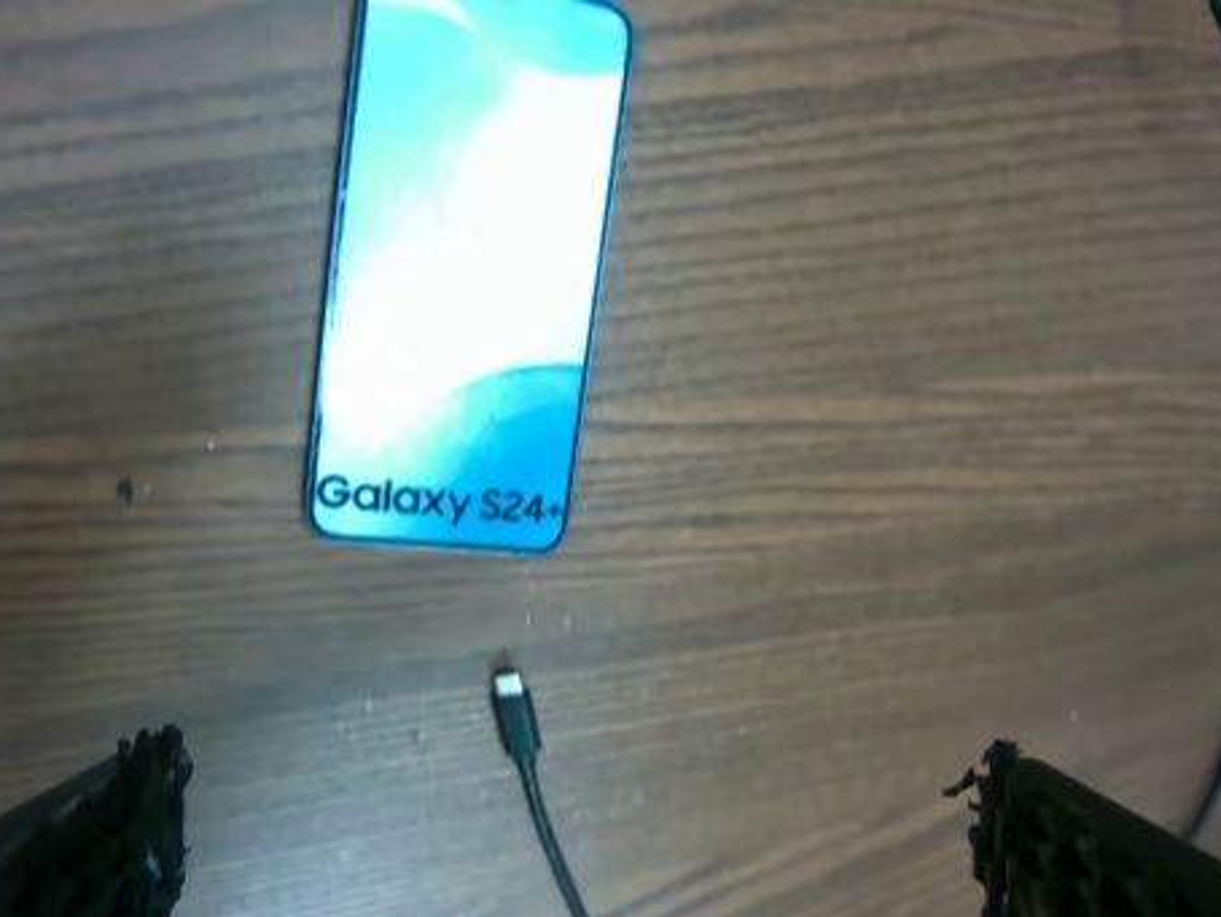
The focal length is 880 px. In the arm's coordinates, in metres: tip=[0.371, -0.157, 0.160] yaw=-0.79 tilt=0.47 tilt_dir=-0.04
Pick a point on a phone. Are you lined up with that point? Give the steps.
Phone: at (490, 79)
Where the gripper would land: (386, 528)
Error right in the picture ≈ 0.029 m
Error up in the picture ≈ 0.122 m
Picture right, in the arm's axes = (cos(yaw), sin(yaw)) = (cos(-0.79), sin(-0.79)) = (0.704, -0.710)
Picture up, in the arm's axes = (-sin(yaw), cos(yaw)) = (0.710, 0.704)
Move = error right · picture right + error up · picture up = 0.029 · (0.704, -0.710) + 0.122 · (0.710, 0.704) = (0.107, 0.065) m
Target = tip + move = (0.371, -0.157) + (0.107, 0.065) = (0.478, -0.092) m
Distance to move = √(0.107² + 0.065²) = 0.125 m
Lined up (within 0.02 m)? 0.125 ≥ 0.02, so no
